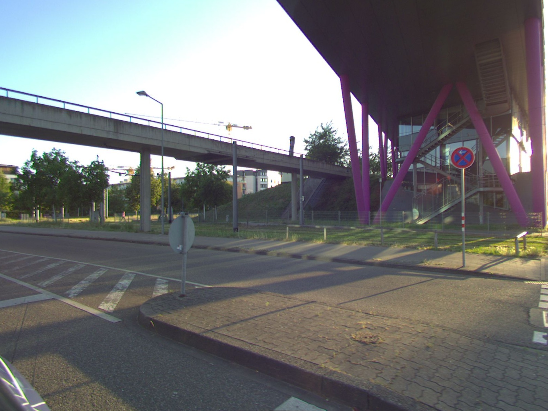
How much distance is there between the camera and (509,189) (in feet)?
84.7

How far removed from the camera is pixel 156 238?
2007cm

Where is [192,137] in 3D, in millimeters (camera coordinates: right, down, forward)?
(-6258, -5116, 26448)

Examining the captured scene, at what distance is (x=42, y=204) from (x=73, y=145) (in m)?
17.9

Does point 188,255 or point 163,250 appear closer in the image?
point 188,255

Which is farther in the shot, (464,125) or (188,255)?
(464,125)

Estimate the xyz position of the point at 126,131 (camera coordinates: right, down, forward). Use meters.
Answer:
(-9.53, -4.70, 22.39)

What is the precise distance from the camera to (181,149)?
1007 inches

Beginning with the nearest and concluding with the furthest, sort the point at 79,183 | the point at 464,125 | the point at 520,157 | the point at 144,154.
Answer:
the point at 144,154
the point at 464,125
the point at 79,183
the point at 520,157

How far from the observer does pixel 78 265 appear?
32.2 feet

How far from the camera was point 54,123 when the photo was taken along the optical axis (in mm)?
19186

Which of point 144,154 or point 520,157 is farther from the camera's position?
point 520,157

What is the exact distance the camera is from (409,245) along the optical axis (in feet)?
46.1

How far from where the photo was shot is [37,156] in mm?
36022

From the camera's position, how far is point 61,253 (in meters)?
13.0

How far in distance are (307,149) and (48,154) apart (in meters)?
35.1

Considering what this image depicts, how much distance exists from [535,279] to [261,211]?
4078cm

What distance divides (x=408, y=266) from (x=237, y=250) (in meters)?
6.68

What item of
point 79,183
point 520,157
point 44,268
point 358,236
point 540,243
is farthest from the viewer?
point 520,157

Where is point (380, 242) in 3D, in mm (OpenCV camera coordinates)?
(5101, 1731, 16195)

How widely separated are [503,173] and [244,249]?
2304cm

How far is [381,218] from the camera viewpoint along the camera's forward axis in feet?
106

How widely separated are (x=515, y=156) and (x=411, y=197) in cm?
1023
